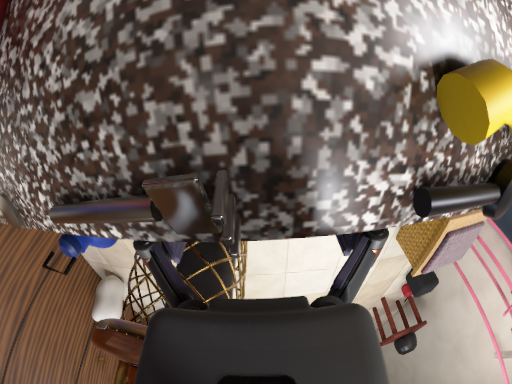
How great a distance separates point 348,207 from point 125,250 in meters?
1.919

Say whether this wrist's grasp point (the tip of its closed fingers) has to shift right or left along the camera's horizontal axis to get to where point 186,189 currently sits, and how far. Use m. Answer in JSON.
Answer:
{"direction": "left", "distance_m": 0.021}

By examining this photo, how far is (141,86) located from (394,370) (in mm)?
4770

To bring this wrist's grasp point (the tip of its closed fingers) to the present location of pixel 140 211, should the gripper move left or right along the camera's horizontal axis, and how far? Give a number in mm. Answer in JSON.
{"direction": "left", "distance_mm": 41}

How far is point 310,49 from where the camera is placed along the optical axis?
42mm

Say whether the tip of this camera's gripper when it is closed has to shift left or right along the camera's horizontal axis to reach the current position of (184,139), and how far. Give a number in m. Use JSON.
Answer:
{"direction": "left", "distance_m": 0.023}

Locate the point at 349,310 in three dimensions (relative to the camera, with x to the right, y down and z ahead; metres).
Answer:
(0.027, 0.034, 0.047)

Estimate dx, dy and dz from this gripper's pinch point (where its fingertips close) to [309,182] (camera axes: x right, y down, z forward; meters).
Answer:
(0.015, -0.009, -0.072)

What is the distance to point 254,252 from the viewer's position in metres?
1.430

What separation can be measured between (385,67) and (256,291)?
6.528 ft

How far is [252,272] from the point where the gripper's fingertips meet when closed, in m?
1.587

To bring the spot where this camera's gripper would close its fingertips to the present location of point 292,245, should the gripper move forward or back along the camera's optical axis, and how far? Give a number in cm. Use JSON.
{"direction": "forward", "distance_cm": 125.4}

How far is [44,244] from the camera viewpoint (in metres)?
1.104

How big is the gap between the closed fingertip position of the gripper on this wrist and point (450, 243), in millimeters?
1477

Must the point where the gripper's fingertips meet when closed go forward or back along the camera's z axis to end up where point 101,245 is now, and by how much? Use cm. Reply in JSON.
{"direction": "forward", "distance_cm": 56.4}

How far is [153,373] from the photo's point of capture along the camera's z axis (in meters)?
0.032

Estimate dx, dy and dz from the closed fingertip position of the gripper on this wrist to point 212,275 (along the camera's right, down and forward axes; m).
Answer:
(-0.186, 0.346, 0.653)

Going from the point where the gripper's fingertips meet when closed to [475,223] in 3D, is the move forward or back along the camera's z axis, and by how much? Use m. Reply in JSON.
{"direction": "forward", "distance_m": 0.671}

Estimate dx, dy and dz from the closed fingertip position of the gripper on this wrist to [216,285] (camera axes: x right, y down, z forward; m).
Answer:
(-0.163, 0.374, 0.614)

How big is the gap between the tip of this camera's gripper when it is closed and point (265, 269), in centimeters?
155.1
